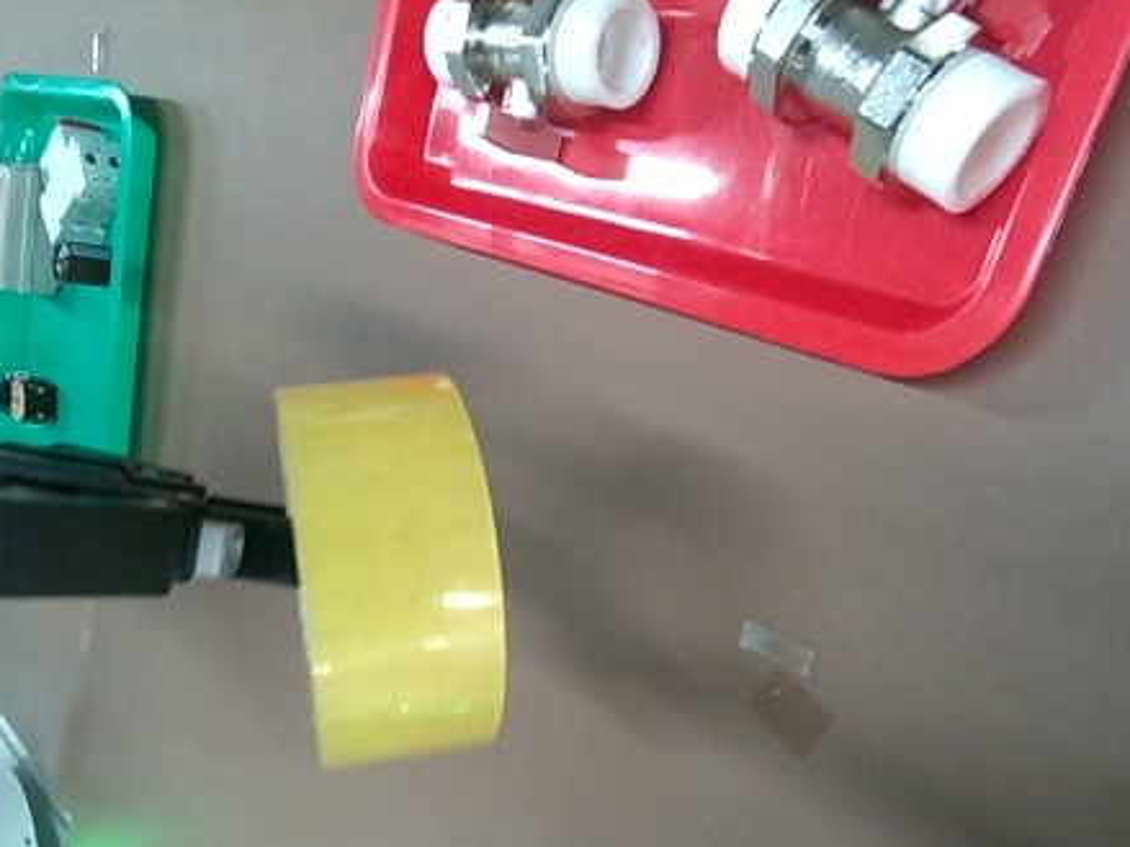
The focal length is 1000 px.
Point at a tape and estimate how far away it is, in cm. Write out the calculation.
Pixel: (384, 472)
Endpoints: (374, 383), (421, 753)
Span in pixels = sqrt((421 - 374)^2 + (753 - 383)^2) = 373 px
Actual span ≈ 11.1 cm
Distance from the camera = focal length * actual span / span in pixels = 1000 * 11.1 / 373 = 29.8 cm
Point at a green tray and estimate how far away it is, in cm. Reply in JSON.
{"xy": [75, 335], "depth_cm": 81.0}
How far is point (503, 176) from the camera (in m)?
0.467
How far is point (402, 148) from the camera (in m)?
0.495
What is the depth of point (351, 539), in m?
0.270
